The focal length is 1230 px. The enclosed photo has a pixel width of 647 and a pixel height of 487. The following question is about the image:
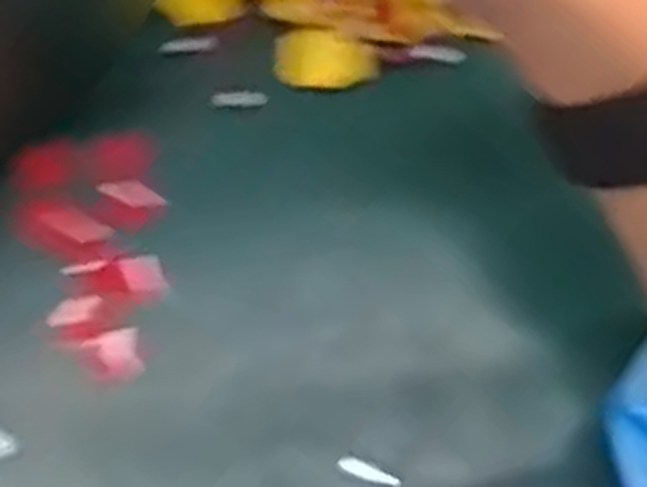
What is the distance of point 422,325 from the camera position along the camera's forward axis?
0.409 metres

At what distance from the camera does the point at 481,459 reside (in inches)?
15.62

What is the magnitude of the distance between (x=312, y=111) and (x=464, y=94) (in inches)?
2.03

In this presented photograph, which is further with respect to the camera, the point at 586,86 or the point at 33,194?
the point at 33,194

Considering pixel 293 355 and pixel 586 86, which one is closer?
pixel 586 86

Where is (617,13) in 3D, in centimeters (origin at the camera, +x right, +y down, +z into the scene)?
(6.5, -5.1, 26.7)

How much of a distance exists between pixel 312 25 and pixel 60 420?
154 mm

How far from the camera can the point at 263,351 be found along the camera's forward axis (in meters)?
0.413

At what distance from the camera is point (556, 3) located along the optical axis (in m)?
0.263

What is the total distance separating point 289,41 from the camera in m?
0.417

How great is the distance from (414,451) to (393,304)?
0.049m

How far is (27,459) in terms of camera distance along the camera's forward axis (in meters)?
0.407

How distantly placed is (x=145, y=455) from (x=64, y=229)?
0.260 feet

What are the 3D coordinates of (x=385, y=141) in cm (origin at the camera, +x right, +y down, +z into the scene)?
(2.1, -3.4, 41.4)

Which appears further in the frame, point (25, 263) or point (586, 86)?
point (25, 263)

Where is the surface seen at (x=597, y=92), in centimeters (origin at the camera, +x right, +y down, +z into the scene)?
(6.3, -3.5, 27.7)

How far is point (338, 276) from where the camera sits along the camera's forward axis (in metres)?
0.415

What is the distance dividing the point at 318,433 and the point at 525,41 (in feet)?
0.585

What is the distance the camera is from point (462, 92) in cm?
41.0

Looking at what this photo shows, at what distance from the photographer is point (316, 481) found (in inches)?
15.79

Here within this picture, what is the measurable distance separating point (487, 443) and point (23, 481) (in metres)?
0.149
